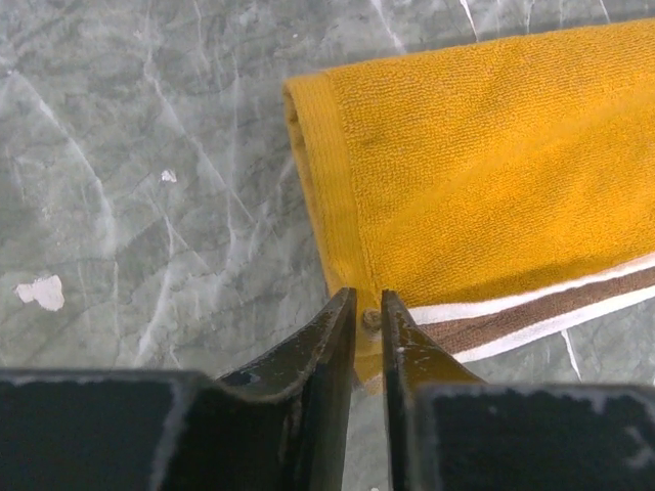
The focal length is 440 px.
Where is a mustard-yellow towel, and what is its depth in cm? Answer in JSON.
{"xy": [552, 173], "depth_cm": 18.9}
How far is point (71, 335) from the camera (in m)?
0.142
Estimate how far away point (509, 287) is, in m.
0.184
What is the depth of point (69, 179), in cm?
14.4
